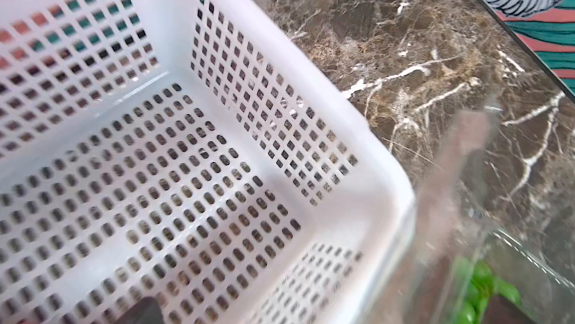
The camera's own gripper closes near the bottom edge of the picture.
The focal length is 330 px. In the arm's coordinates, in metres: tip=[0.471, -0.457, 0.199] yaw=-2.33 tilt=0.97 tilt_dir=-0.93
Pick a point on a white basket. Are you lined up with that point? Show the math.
White basket: at (111, 148)
Going straight down, the gripper lands at: (268, 312)
Gap right in the image ≈ -0.131 m
Gap up in the image ≈ 0.111 m
Image right, in the arm's axes = (cos(yaw), sin(yaw)) = (cos(-2.33), sin(-2.33)) = (-0.688, -0.725)
Image up, in the arm's axes = (-sin(yaw), cos(yaw)) = (0.725, -0.688)
Move = gap right · image right + gap up · image up = -0.131 · (-0.688, -0.725) + 0.111 · (0.725, -0.688) = (0.171, 0.019) m
Target = tip + move = (0.471, -0.457) + (0.171, 0.019) = (0.642, -0.438) m
Distance to move = √(0.171² + 0.019²) = 0.172 m
Lined up (within 0.02 m)? 0.172 ≥ 0.02, so no
